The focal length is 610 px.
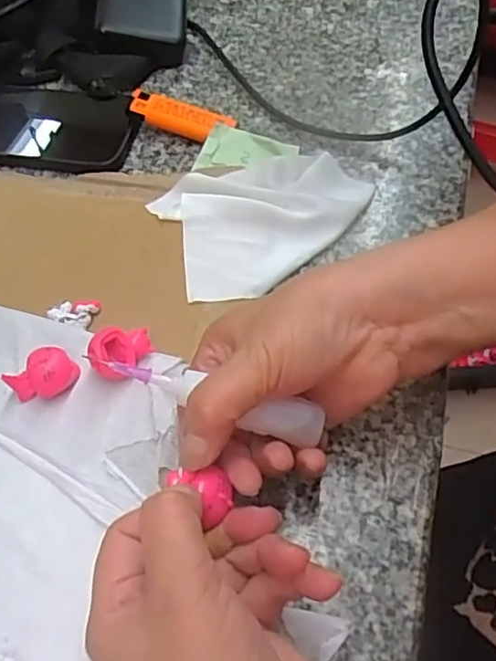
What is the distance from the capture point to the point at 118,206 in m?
0.398

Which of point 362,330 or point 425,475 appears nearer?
point 362,330

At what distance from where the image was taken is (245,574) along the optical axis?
25.2cm

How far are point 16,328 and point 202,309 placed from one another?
0.103 metres

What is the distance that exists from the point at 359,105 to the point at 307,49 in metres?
0.085

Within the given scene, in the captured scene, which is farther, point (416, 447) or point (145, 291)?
point (145, 291)

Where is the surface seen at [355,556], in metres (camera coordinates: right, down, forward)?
(0.047, 0.098, 0.282)

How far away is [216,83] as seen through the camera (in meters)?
0.477

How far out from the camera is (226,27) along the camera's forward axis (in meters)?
0.518

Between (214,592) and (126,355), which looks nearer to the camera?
(214,592)

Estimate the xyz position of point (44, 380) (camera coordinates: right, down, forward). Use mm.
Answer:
(-101, 24, 301)

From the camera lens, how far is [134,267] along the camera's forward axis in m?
0.363

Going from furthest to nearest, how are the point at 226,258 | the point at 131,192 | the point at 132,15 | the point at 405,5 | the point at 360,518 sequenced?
1. the point at 405,5
2. the point at 132,15
3. the point at 131,192
4. the point at 226,258
5. the point at 360,518

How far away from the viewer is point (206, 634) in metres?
0.195

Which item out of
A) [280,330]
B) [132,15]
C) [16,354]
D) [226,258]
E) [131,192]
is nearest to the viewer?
[280,330]

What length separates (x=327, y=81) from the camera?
47.3 cm

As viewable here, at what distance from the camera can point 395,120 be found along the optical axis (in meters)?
0.440

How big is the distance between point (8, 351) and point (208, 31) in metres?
0.350

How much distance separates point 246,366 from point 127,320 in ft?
0.413

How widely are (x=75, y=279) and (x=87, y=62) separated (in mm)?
215

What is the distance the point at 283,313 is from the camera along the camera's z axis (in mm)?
255

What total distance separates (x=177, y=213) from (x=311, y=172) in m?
0.092

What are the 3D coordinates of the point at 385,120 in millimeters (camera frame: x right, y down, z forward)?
(99, -153, 443)
